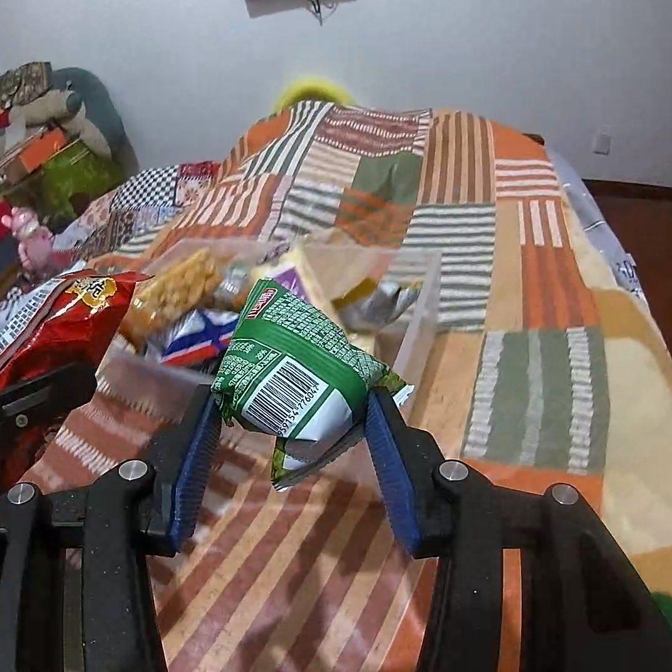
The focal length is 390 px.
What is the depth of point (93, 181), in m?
1.50
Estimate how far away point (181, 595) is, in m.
0.17
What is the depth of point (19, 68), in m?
1.34
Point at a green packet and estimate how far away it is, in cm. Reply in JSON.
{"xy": [292, 378], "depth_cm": 10.7}
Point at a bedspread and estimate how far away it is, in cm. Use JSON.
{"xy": [292, 595], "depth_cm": 16.2}
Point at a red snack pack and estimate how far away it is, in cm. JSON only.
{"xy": [69, 319], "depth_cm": 13.7}
